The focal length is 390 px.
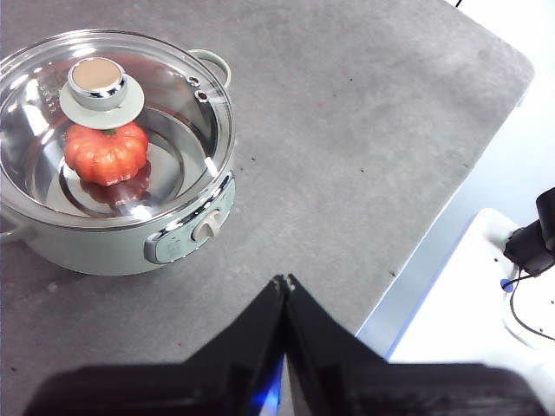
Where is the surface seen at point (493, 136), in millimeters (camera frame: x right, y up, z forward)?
(358, 123, 675)

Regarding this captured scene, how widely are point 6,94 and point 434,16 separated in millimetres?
765

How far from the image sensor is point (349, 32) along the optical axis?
73.3 centimetres

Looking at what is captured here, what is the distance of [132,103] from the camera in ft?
1.195

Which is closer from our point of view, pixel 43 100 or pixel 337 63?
pixel 43 100

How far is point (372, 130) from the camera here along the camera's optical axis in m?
0.634

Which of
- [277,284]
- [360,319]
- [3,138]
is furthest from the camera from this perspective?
[360,319]

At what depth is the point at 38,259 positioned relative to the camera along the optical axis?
45.1 cm

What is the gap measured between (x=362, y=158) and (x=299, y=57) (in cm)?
21.9

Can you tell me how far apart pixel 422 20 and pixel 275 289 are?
83.2 cm

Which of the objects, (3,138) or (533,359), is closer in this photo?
(3,138)

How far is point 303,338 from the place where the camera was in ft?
0.291

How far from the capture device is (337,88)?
66.2cm

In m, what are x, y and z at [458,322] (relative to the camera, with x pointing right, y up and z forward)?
(0.219, -0.144, 0.496)

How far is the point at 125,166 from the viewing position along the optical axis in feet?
1.313

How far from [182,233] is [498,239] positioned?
44.4cm

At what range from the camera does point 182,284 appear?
0.467 metres

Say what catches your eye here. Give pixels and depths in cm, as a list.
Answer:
- pumpkin (106, 152): 38.2 cm
- counter (364, 131): 63.0 cm
